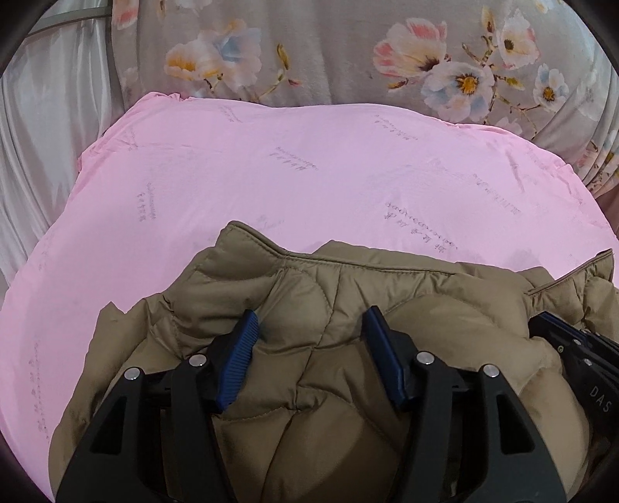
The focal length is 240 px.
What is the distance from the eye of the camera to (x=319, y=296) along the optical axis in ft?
0.429

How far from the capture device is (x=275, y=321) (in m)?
0.119

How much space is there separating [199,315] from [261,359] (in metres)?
0.046

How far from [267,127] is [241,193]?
0.221 metres

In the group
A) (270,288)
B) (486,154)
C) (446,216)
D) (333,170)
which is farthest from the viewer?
(486,154)

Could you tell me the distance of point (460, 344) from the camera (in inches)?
3.77

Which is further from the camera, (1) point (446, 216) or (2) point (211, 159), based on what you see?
(2) point (211, 159)

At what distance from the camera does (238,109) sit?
17.84 inches

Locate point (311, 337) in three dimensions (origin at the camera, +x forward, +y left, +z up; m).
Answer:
(0.118, -0.002, -0.045)

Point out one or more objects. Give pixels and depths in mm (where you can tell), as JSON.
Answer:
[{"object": "pink sheet", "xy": [270, 174], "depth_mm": 315}, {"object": "tan quilted jacket", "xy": [348, 293], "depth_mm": 133}, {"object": "pale satin curtain", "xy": [46, 115]}, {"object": "grey flowered blanket", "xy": [329, 50], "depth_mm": 400}]

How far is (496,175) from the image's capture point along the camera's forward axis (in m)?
0.344

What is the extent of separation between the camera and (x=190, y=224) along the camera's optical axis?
0.241 meters

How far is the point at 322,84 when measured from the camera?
481 mm

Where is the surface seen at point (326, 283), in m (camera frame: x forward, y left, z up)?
(0.137, -0.010, -0.018)

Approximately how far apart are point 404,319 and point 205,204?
0.807 ft

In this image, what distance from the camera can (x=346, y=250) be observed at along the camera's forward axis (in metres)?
0.167

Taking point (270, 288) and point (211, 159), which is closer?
point (270, 288)

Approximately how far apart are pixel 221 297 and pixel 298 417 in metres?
0.077
